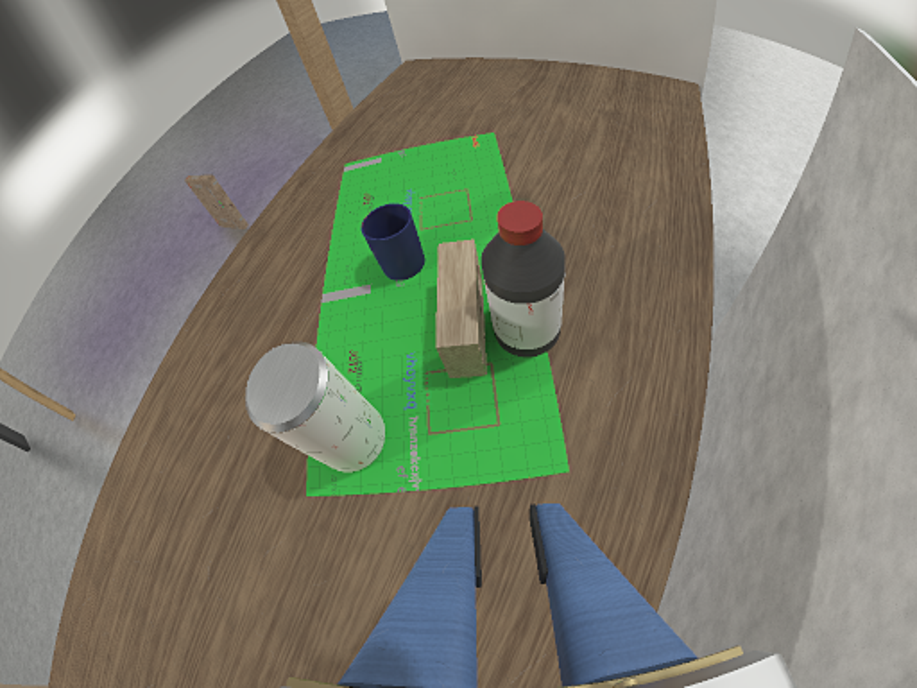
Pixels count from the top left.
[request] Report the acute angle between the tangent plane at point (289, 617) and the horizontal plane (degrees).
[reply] About 0°.
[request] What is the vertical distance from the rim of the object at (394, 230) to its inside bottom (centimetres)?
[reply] About 6.4cm.
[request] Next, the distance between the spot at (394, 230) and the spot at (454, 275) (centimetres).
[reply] About 12.2cm.
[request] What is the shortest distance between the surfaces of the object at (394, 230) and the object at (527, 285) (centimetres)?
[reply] About 10.1cm.
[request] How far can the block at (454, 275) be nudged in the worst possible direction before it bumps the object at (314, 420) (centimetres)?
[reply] About 7.0cm.
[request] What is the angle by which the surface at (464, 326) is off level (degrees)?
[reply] About 0°.
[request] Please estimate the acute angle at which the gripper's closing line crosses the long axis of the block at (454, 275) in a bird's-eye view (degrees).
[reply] About 90°.
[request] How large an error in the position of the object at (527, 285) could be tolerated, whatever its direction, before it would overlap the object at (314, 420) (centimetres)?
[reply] About 12.5cm.
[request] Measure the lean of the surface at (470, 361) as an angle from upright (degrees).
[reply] About 0°.
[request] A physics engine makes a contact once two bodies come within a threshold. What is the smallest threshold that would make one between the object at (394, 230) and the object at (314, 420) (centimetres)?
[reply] About 13.9cm.
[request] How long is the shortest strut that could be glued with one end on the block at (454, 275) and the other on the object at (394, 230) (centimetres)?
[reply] About 3.6cm.
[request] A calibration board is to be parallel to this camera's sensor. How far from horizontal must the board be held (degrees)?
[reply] About 31°.
